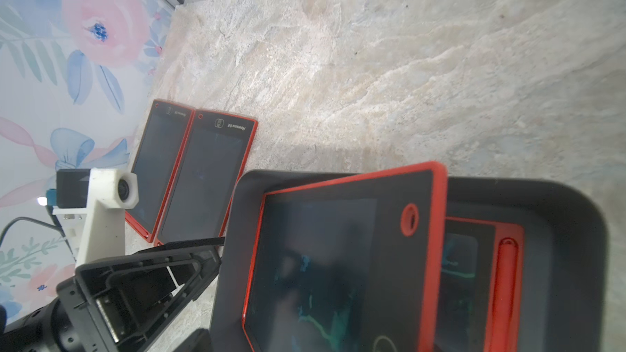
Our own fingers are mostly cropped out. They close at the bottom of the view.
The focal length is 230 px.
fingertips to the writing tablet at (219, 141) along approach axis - 29.3 cm
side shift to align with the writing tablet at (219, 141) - Left by 14.0 cm
